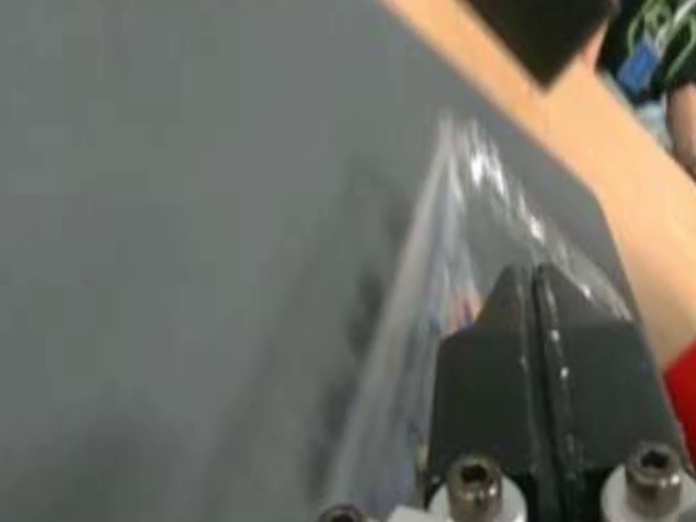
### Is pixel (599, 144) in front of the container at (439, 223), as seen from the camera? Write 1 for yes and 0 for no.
0

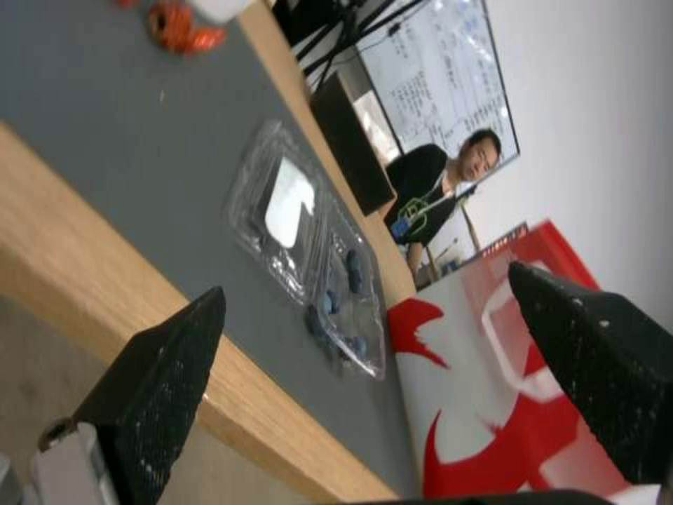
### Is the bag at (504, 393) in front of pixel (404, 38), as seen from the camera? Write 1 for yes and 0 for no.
1

